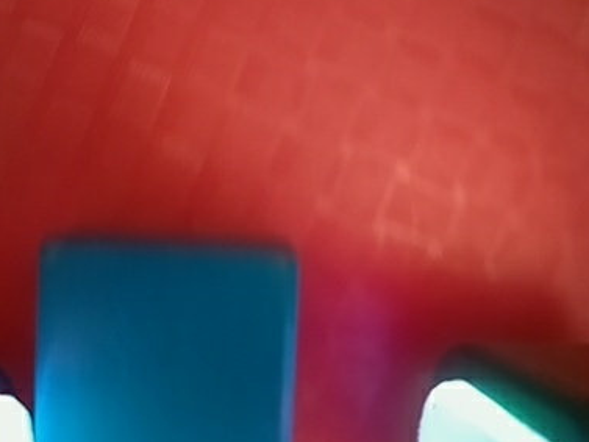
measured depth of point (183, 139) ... 8.5 cm
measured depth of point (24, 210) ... 8.1 cm
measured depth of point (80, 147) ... 8.2 cm
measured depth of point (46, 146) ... 8.1 cm
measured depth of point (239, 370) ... 7.4 cm
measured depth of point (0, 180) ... 8.0 cm
